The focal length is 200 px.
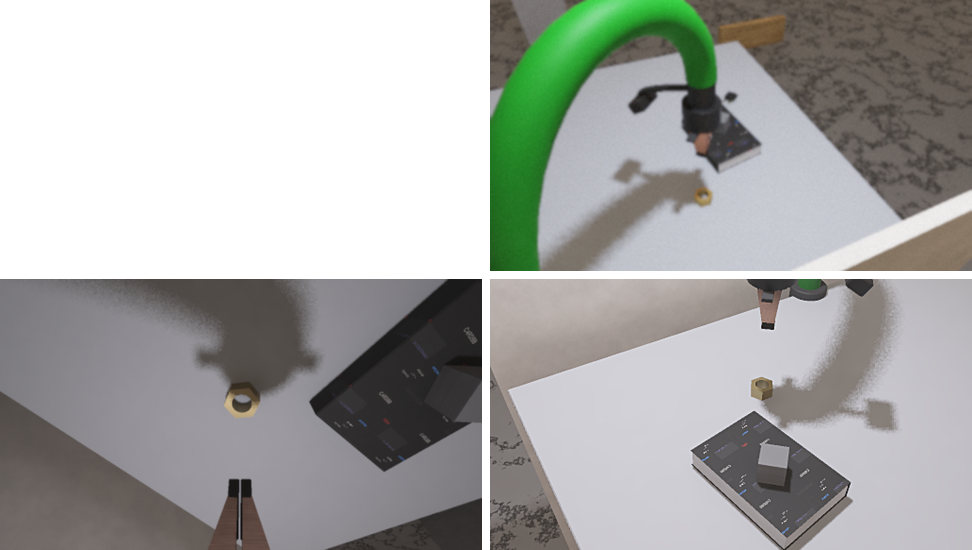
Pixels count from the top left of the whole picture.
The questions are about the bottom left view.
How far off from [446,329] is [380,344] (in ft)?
0.159

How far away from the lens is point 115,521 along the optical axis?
0.379m

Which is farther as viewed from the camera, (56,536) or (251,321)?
(56,536)

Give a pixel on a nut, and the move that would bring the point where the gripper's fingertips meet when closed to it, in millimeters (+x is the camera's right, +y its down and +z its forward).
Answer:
(239,408), offset (-1, -58, 122)

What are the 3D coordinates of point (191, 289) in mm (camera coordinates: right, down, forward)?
(-49, -125, 204)

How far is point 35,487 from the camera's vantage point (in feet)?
1.053

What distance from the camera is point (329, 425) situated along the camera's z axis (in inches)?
9.31

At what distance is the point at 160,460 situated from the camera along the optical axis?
1.078ft

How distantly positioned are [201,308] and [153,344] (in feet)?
0.225

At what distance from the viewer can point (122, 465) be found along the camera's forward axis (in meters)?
0.340

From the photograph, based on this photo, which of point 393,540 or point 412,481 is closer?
point 412,481

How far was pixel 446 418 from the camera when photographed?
223 millimetres

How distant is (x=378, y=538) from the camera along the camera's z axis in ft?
6.653

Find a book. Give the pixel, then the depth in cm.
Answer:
(405, 378), 20.3 cm

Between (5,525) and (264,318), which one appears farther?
(5,525)

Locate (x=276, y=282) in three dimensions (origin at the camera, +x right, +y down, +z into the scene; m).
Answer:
(0.034, -0.128, 0.196)

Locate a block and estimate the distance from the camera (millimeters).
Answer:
[457, 393], 179 millimeters

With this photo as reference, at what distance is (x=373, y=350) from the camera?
0.703ft

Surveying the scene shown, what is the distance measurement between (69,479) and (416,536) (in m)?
2.785

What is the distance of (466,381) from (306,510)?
293 millimetres
